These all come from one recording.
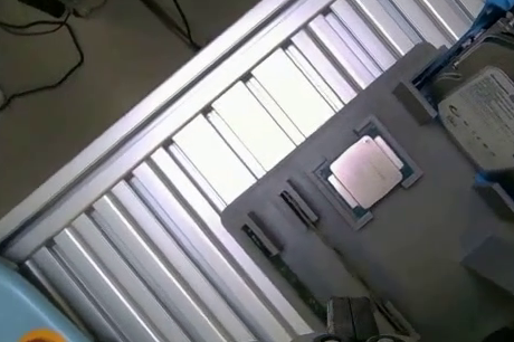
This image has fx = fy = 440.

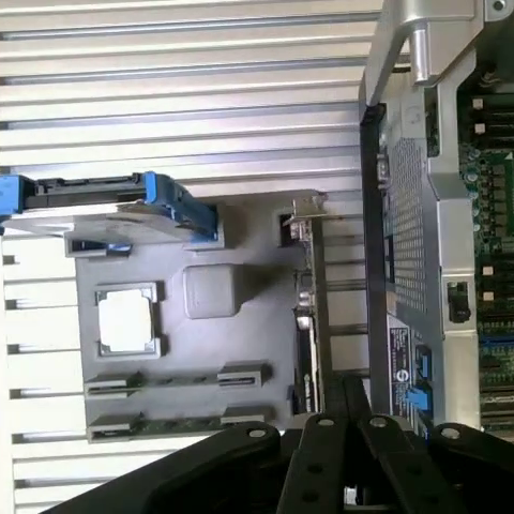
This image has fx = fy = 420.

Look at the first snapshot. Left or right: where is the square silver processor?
Right
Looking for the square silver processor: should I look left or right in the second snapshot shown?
Left
